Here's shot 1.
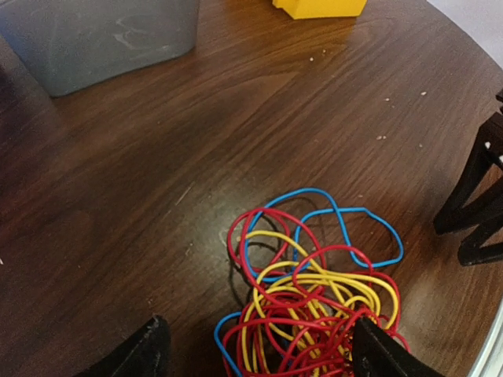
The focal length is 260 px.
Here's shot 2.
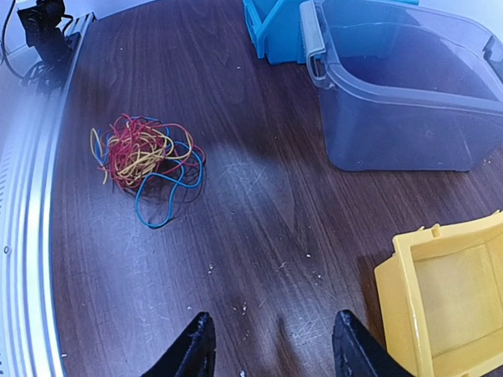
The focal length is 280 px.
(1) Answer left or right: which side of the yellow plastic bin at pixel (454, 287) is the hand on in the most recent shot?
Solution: Left.
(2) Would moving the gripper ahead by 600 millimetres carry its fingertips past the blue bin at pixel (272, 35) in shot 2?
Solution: Yes.
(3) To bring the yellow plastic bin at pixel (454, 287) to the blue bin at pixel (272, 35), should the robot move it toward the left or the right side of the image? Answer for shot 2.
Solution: Left.
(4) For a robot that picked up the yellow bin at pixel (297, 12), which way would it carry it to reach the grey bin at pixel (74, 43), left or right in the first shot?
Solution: Left.
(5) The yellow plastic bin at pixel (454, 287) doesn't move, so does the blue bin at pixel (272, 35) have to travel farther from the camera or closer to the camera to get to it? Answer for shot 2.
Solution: Closer.
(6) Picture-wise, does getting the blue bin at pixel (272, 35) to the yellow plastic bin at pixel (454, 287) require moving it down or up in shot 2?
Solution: Down.
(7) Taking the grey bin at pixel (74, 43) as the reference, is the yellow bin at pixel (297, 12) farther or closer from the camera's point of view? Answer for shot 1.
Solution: Farther.
